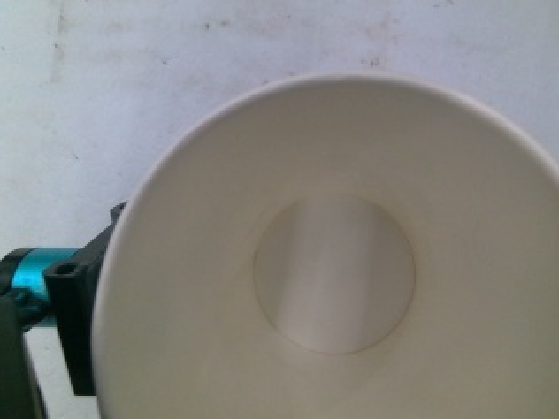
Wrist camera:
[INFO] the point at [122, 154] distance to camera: 6 inches
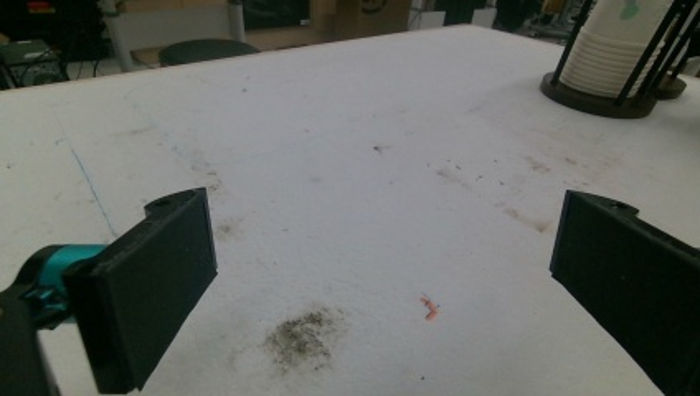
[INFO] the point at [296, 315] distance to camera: 6 inches
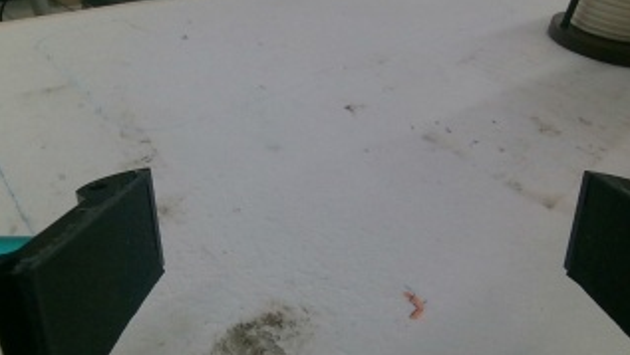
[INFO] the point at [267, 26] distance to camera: 14 inches
